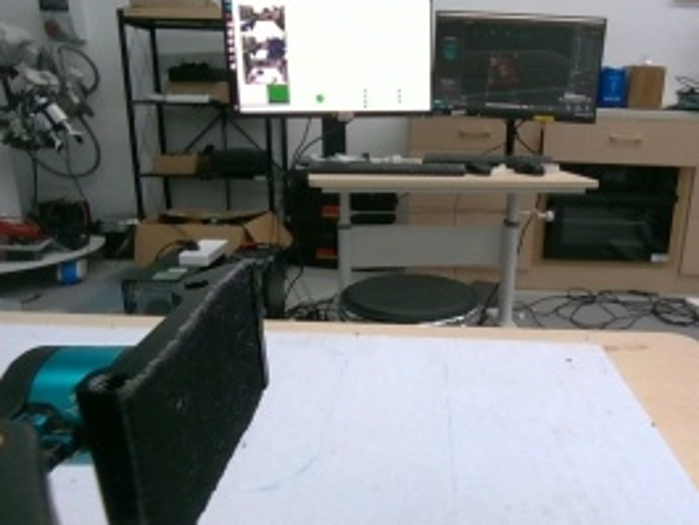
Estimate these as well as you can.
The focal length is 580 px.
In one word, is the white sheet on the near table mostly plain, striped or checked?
Plain
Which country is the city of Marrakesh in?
Marrakesh is in Morocco.
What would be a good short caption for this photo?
Gripper over a table in a cluttered lab
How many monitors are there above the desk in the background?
Two monitors
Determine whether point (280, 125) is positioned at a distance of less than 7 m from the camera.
yep
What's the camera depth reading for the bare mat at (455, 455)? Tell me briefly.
0.3 m, roughly.
